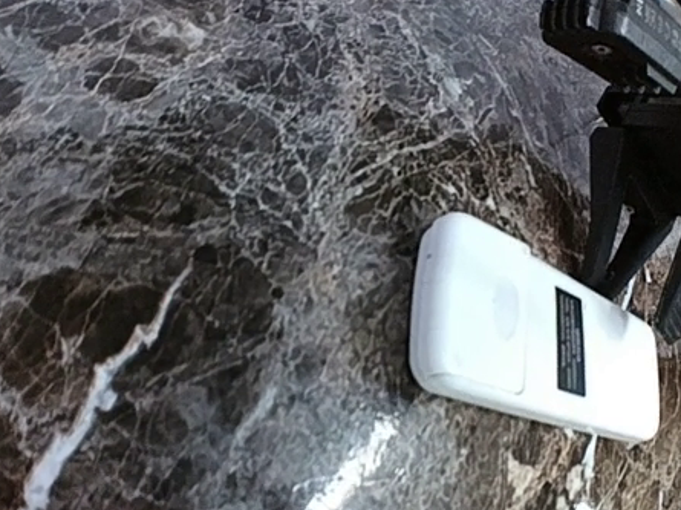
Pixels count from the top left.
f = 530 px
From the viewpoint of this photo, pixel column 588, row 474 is 180 mm away.
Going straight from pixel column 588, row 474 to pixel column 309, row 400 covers 128 mm.
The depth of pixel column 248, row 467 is 114 mm.
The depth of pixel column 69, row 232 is 109 mm.
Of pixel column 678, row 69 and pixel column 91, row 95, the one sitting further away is pixel column 678, row 69.
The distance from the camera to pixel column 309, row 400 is 128 mm.
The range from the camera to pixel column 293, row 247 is 140 mm.
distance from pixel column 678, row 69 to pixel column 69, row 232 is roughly 195 mm
